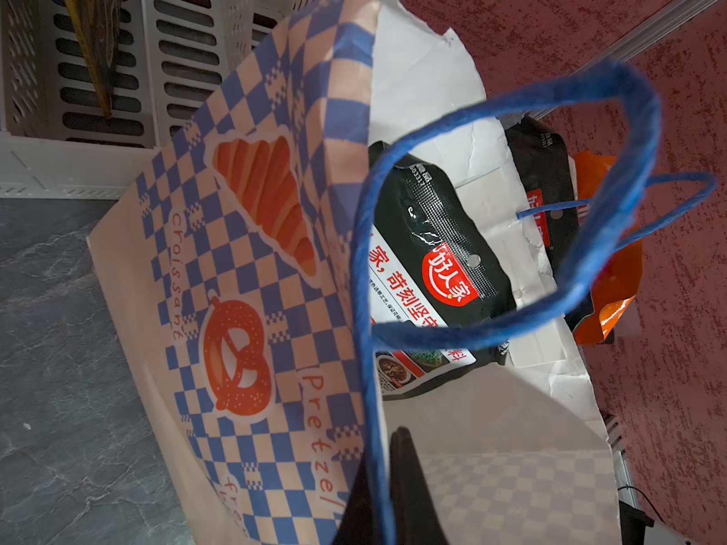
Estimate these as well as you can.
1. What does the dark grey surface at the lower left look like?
It has a marbled look with thin, pale veins running through it.
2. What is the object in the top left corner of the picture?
It is a white plastic basket or tray with rows of slots in it.
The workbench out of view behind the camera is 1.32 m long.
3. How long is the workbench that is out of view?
1.32 m
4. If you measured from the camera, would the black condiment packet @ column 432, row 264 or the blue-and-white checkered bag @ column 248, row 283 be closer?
The blue-and-white checkered bag sits closer.
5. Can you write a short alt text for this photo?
A paper bag with bakery drawings and blue twisted handles, seen from above with dark food packets inside.
